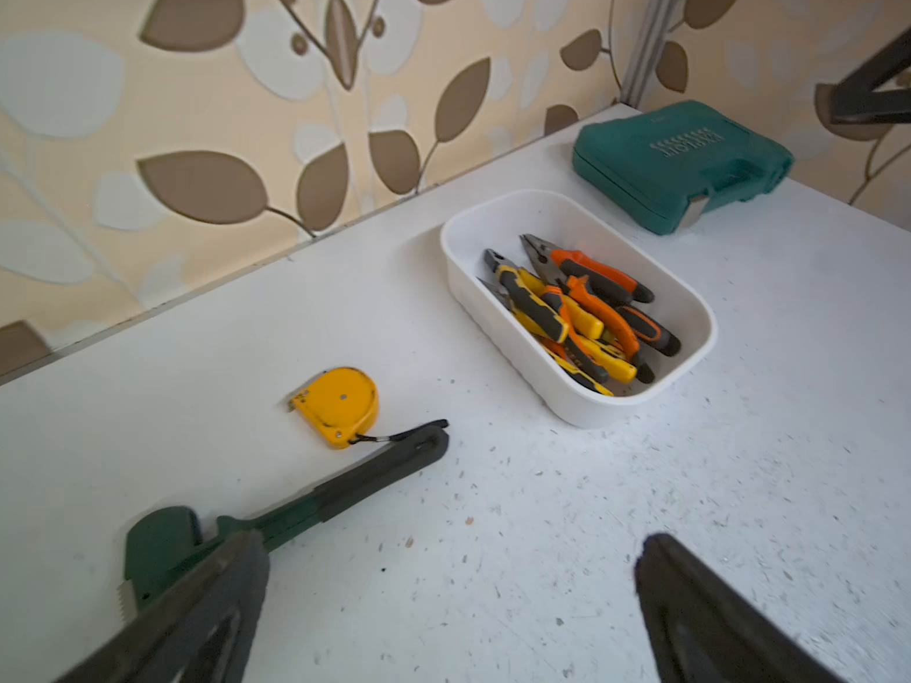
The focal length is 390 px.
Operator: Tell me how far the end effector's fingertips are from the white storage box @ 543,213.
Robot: Roughly 0.407 meters.
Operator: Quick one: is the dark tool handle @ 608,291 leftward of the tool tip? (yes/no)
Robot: No.
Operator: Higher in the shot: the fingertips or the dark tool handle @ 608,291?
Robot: The dark tool handle @ 608,291.
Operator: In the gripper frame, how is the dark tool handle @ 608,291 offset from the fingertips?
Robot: 0.143 meters right, 0.046 meters down, 0.276 meters forward.
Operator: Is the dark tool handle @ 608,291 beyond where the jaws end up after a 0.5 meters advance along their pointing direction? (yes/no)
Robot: No.
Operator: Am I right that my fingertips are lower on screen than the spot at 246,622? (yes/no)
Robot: No.
